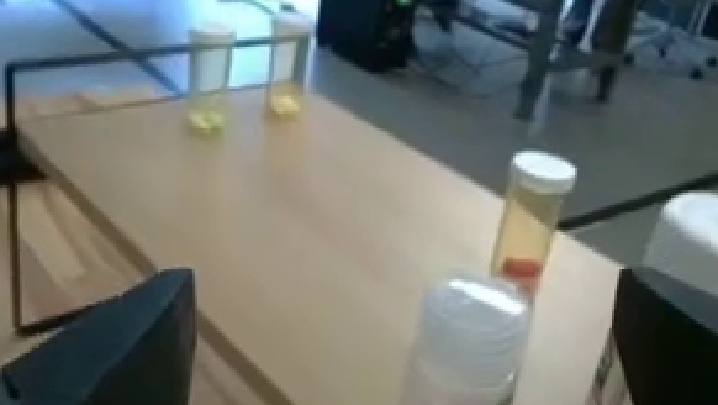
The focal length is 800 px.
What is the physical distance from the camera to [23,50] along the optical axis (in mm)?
3077

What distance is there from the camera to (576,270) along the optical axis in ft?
1.256

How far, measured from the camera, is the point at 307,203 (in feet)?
1.344

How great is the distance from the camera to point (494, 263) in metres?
0.361

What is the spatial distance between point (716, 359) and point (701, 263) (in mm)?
132

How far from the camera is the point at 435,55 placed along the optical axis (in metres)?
3.910

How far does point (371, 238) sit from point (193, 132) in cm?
14.0

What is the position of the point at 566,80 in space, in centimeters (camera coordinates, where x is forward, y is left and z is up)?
(389.7, -100.8, 59.8)

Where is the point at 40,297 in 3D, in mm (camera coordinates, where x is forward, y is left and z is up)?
(541, 215, -64)

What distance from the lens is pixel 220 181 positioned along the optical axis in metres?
0.415

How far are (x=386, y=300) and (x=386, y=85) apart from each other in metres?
3.174

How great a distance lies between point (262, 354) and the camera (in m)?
0.299

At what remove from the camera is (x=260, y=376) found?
291 millimetres

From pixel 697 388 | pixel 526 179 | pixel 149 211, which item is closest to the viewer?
pixel 697 388

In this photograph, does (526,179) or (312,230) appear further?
(312,230)

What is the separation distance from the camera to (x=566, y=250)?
15.72 inches

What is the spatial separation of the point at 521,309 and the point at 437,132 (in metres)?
2.875

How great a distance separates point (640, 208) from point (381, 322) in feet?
8.583

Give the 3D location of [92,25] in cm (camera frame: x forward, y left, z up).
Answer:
(346.9, 116.8, 77.4)

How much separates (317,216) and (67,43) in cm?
314.0

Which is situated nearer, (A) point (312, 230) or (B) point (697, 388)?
(B) point (697, 388)

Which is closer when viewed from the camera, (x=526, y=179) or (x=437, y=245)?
(x=526, y=179)

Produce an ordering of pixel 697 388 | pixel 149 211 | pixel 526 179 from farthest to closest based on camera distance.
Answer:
1. pixel 149 211
2. pixel 526 179
3. pixel 697 388
